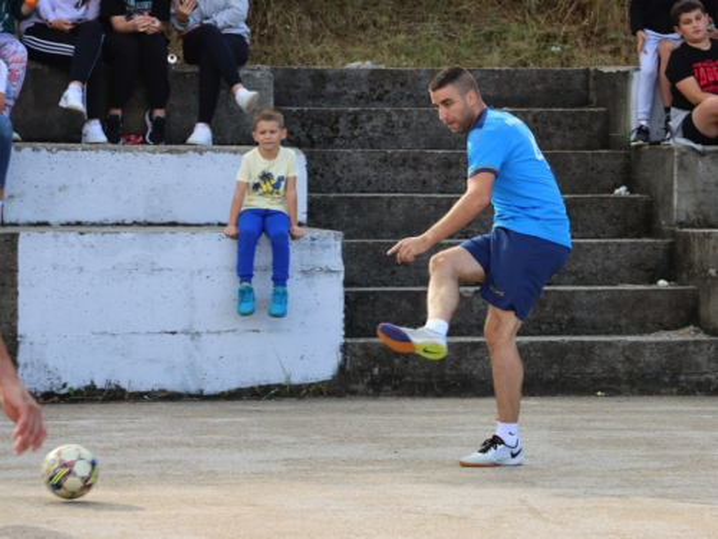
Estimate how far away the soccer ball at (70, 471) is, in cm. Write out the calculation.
Endpoints: (41, 471), (99, 471)
Physical size: about 23.8 cm
Size in the image = 99 - 41 = 58 px
Focal length: about 2570 px
Distance from the camera = focal length * physical size / size in the image = 2570 * 23.8 / 58 = 1054.6 cm
